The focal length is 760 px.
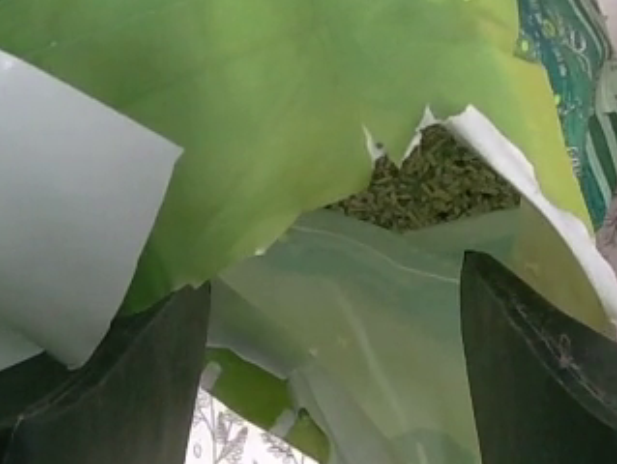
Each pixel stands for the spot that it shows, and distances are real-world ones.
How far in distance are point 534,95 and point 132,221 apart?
6.3 cm

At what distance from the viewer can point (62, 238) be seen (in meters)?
0.09

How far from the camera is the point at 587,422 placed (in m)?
0.07

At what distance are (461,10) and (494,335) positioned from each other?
0.164 feet

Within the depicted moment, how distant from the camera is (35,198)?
0.271 feet

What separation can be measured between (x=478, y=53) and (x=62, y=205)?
63 millimetres

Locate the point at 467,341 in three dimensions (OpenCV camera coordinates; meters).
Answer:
(0.029, 0.020, 0.140)

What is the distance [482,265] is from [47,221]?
77 millimetres

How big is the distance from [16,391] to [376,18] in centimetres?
6.9

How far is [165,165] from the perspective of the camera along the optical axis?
8.6 cm

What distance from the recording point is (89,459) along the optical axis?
0.08m

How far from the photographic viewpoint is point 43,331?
0.09 meters

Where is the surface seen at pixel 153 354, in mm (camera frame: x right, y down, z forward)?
(-22, 17, 109)

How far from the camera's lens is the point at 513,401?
0.10m

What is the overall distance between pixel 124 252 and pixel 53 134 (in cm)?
1.5

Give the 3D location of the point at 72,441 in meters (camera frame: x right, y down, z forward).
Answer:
(-0.023, 0.021, 0.078)

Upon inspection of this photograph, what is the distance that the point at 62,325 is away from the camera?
0.09m

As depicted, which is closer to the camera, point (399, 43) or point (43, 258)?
point (43, 258)

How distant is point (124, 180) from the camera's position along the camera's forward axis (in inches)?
3.35
